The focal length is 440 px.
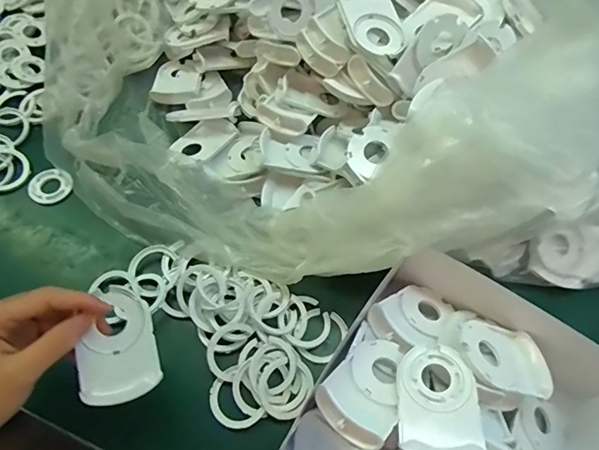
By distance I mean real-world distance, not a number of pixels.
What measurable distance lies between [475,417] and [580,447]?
0.128 meters

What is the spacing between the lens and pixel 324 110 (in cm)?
48.4

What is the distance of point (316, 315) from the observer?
16.98 inches

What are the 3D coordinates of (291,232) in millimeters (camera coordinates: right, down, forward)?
(-8, 7, 429)

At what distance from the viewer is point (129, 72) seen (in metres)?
0.563

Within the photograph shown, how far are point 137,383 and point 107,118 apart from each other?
0.339 metres

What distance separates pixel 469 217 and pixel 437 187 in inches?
1.59

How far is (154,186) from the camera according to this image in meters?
0.463

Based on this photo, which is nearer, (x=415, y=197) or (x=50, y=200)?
(x=415, y=197)

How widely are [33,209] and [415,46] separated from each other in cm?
42.3

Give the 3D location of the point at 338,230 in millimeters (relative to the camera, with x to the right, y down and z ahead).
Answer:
(33, 5, 384)

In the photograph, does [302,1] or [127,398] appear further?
[302,1]

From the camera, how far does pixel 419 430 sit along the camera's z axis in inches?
12.23

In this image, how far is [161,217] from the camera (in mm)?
441

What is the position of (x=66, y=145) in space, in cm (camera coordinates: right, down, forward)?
(-25.3, -8.7, 48.2)

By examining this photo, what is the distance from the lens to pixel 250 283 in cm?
42.1

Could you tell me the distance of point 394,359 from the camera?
35.7 cm

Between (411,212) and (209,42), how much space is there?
356 mm

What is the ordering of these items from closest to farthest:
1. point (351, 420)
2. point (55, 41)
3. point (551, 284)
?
point (351, 420)
point (551, 284)
point (55, 41)

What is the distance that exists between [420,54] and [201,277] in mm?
297

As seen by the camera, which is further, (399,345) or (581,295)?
(581,295)

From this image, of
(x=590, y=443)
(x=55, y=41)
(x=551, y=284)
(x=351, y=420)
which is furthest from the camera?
(x=55, y=41)

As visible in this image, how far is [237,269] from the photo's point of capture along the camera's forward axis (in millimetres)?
434
